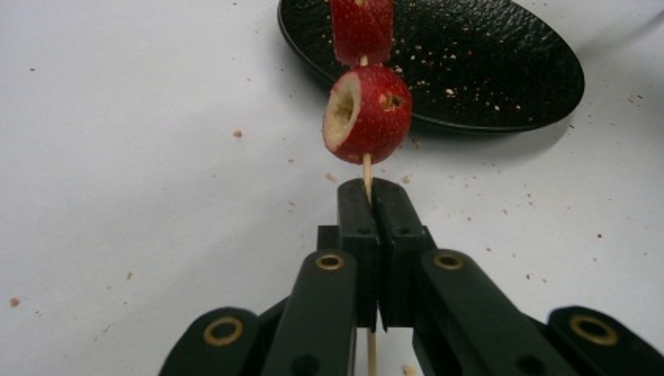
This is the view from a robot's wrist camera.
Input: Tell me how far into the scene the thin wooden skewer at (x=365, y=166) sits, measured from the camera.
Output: 9.6 centimetres
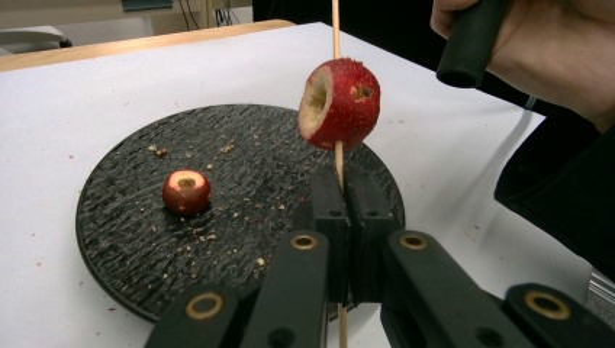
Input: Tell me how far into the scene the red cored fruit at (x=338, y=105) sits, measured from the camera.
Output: 8.4 centimetres
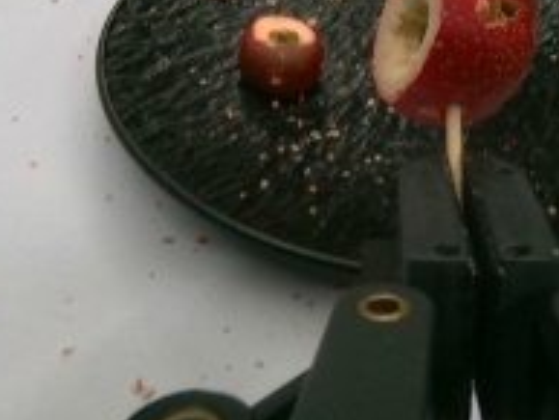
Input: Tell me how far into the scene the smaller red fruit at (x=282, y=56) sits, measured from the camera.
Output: 21.0 centimetres
